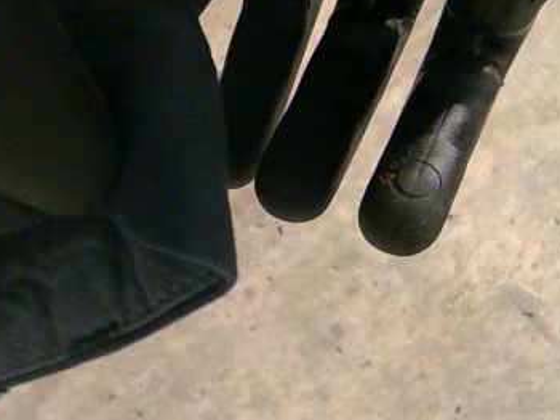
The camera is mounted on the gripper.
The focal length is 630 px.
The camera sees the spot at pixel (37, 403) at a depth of 72 centimeters.
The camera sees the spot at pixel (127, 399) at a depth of 71 centimeters.
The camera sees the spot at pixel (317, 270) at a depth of 71 centimeters.
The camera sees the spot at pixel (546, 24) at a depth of 73 centimeters.
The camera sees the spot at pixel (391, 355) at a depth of 68 centimeters.
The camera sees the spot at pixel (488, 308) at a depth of 68 centimeters.
